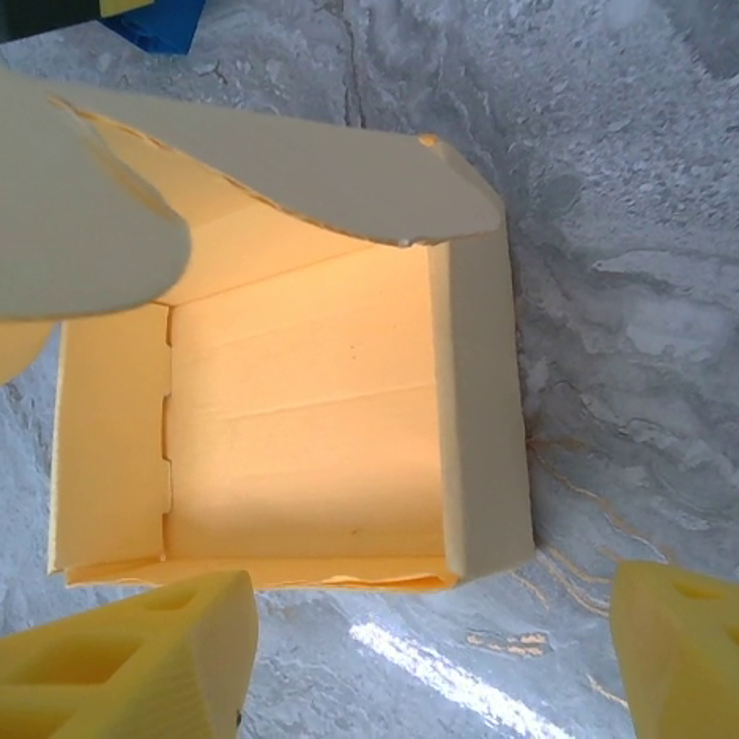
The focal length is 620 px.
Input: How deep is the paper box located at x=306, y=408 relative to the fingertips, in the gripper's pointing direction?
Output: about 4.4 in
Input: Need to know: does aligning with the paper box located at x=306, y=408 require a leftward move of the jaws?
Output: yes
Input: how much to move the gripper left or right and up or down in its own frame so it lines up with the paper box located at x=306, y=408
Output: 1.6 in left, then 1.2 in down
